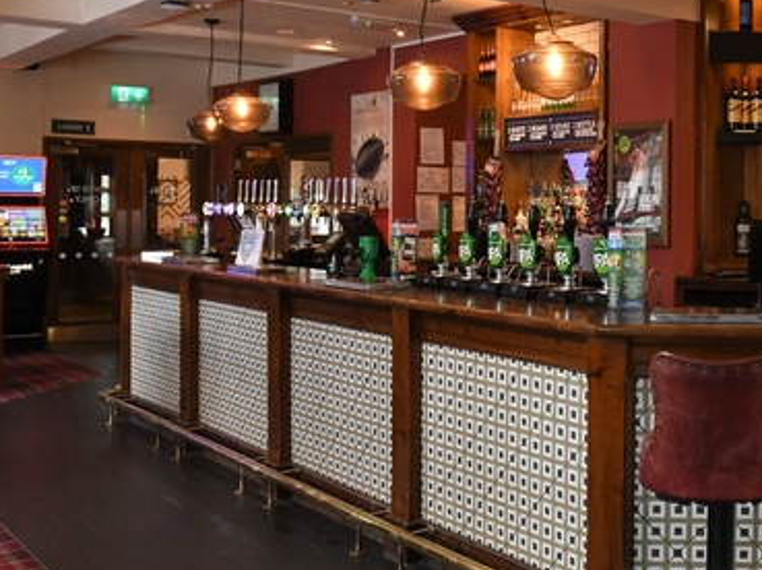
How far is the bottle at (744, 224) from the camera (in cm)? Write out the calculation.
Endpoints: (745, 199), (740, 256)
Actual span: about 39.9 cm
Apparent span = sqrt((745 - 740)^2 + (256 - 199)^2) = 57 px
Focal length: about 1020 px
Depth = focal length * actual span / apparent span = 1020 * 39.9 / 57 = 714.0 cm
